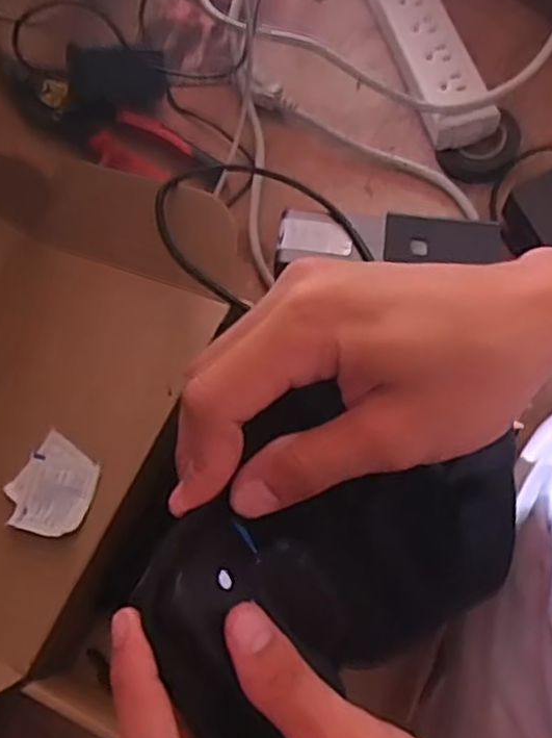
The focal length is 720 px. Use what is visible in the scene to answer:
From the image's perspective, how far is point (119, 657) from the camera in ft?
0.769

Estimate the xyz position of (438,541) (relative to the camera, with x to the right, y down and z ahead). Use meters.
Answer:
(0.068, 0.072, 0.304)

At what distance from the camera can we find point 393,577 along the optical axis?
29.1 centimetres

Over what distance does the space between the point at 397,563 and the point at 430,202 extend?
36.5 centimetres

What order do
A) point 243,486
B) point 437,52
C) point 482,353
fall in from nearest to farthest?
point 482,353
point 243,486
point 437,52

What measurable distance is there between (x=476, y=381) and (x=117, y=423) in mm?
298

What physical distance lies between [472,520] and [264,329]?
0.472 ft

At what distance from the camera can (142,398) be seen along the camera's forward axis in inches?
18.77

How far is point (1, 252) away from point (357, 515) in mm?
429

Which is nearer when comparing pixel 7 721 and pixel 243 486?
pixel 243 486

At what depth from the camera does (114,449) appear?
467 mm

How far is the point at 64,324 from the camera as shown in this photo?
52.8 cm

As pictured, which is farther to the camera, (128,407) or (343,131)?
(343,131)

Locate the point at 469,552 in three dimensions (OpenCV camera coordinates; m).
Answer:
(0.084, 0.080, 0.317)

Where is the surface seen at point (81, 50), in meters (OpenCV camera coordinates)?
(-0.154, -0.252, 0.571)

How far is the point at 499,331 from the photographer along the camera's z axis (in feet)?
0.768

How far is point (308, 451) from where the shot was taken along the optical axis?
0.249m

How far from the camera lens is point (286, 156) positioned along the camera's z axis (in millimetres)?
595

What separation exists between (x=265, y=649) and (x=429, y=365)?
0.111 metres

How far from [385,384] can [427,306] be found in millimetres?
29

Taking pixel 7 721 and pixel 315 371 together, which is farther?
pixel 7 721

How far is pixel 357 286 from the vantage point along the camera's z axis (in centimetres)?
24.1

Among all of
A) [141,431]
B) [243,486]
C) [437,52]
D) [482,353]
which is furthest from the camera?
[437,52]
